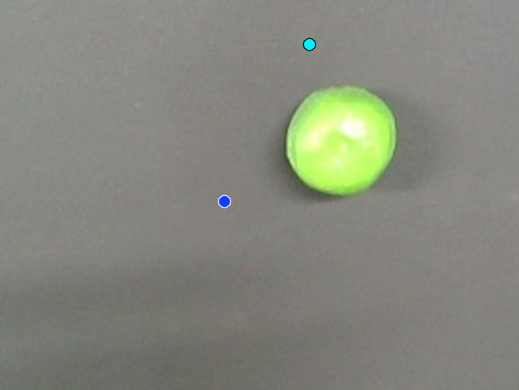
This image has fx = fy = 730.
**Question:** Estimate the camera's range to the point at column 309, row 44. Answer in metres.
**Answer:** 0.526

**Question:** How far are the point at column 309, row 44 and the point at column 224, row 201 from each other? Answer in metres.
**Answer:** 0.133

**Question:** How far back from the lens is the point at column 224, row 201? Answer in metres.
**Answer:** 0.557

